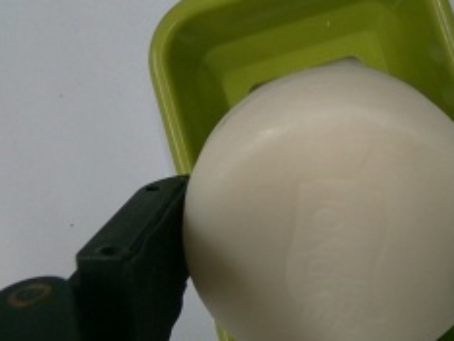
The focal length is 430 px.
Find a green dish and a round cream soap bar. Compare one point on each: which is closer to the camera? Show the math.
Green dish: pixel (353, 4), depth ≈ 14.1 cm
Round cream soap bar: pixel (338, 228), depth ≈ 7.5 cm
Comparison: 7.5 < 14.1
Closer to the camera: round cream soap bar
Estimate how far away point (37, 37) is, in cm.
17.1
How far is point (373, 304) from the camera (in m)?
0.08
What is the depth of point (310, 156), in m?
0.07
